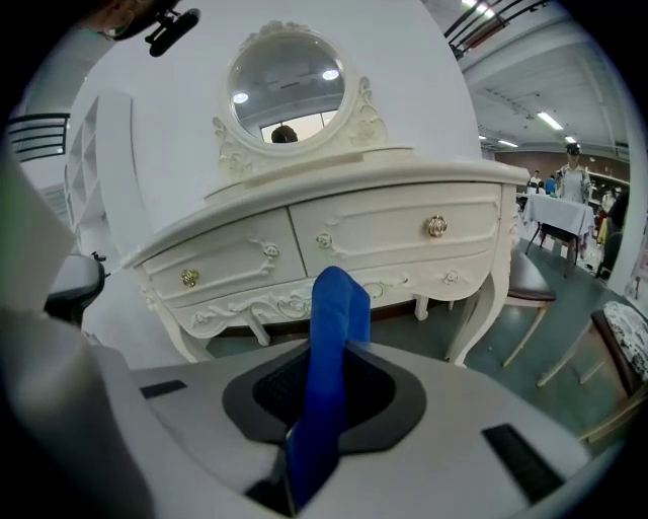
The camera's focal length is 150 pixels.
Prompt: How far away from the viewer does the blue cloth at 333,325 sit? Round it.
Response: About 10 cm

Prompt: Estimate how far the blue cloth at 333,325 lies from point 329,248 in the physical scene. Round it.
Response: About 14 cm

Prompt: At what distance from the camera does point 238,198 appear? Round it.
Response: About 18 cm

Prompt: Tell me how far into the scene point 252,139 sits, measured from the camera. Round it.
Response: About 44 cm

Prompt: Could you estimate how far point 329,248 is from the camera? Round it.
Response: About 23 cm

